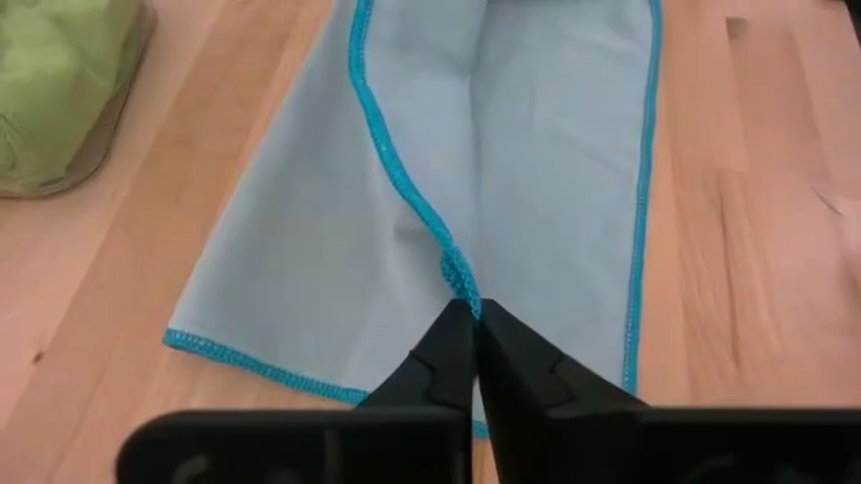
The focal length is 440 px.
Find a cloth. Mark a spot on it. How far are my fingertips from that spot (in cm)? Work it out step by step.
Where the fingertips would meet: pixel (474, 321), depth ≈ 11.0 cm
Cloth: pixel (489, 93), depth ≈ 25.8 cm
Ahead = object depth - fingertip depth = 25.8 - 11.0 = 14.8 cm
Right of the fingertips ≈ 2.3 cm
Down from the fingertips ≈ -10.9 cm
Straight-line distance = √(ahead² + right² + down²) = √(14.8² + 2.3² + (-10.9)²) = 18.5 cm
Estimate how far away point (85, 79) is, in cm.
20.6
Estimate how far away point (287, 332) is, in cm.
19.5
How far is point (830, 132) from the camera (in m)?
0.263
